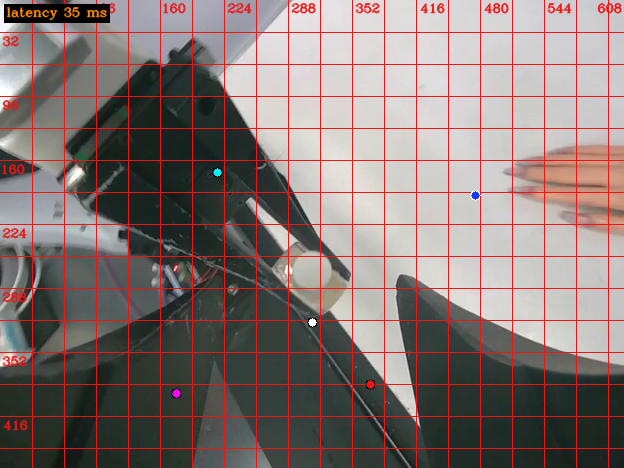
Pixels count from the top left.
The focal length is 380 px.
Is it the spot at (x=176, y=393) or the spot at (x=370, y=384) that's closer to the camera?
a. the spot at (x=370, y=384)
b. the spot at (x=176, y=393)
b
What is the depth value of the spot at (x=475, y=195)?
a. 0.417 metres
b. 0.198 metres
a
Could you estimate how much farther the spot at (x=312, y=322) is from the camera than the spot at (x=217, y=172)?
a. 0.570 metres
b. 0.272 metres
b
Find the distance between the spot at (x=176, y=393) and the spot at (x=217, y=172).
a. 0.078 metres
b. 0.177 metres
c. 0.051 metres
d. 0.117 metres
d
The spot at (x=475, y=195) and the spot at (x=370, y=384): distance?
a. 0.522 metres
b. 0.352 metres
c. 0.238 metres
c
